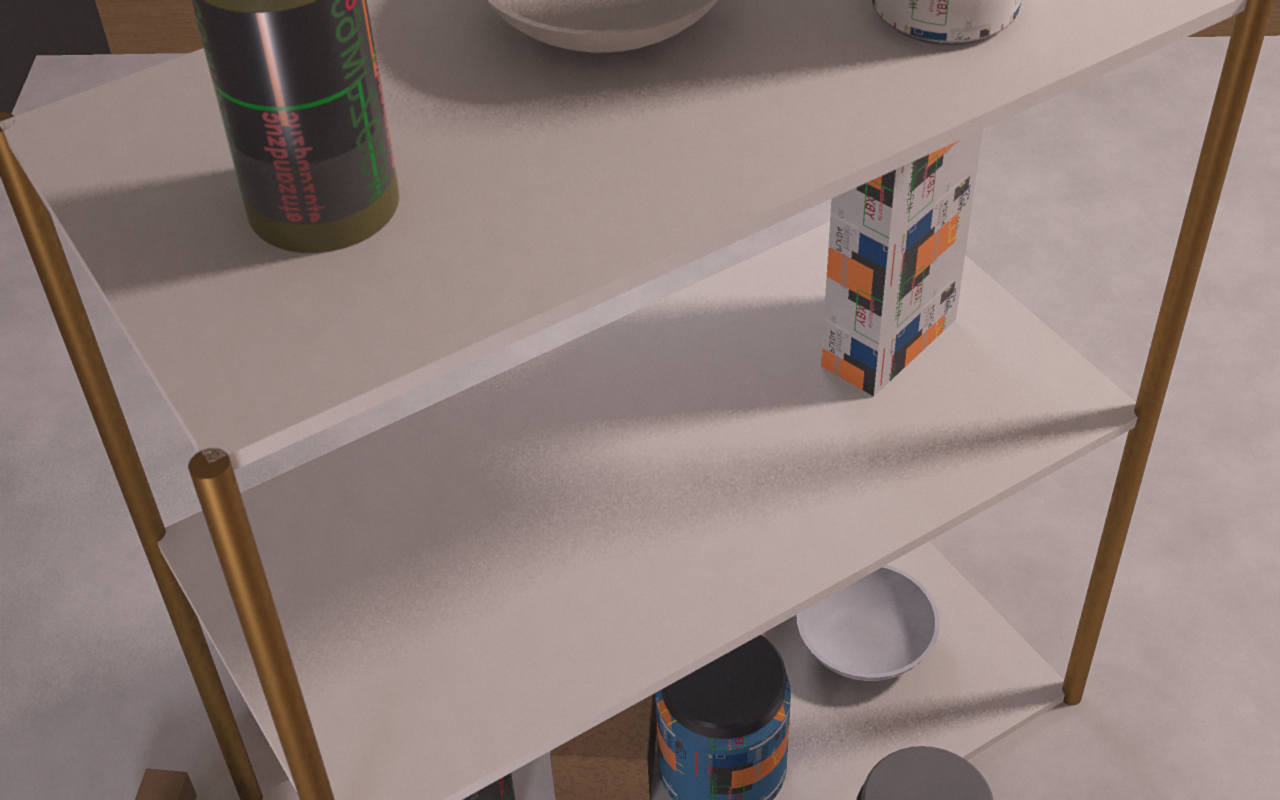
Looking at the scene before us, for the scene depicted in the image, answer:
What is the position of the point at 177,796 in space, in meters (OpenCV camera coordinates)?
(-0.302, 0.259, 1.134)

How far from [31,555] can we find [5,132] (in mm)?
647

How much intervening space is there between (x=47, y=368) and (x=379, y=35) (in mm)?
782

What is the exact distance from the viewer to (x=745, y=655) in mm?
1088

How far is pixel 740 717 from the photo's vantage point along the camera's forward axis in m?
1.057

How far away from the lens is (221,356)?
644mm

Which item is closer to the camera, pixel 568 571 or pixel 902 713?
pixel 568 571

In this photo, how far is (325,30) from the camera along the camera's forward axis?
2.017ft

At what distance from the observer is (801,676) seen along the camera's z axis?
3.964 feet

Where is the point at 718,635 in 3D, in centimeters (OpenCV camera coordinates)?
(4.0, 12.1, 89.3)

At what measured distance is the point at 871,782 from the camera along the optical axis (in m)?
1.047

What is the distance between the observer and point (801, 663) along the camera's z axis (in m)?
1.216

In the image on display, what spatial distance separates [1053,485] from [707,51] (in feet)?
2.200

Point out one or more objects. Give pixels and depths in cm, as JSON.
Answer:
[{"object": "box", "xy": [897, 264], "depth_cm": 93.9}, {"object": "jar", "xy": [726, 727], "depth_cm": 105.4}]

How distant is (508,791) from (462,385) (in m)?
0.422

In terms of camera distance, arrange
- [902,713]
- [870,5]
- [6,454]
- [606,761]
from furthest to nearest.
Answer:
[6,454]
[902,713]
[606,761]
[870,5]

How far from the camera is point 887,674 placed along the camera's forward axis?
3.844 feet

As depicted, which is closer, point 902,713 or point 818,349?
point 818,349
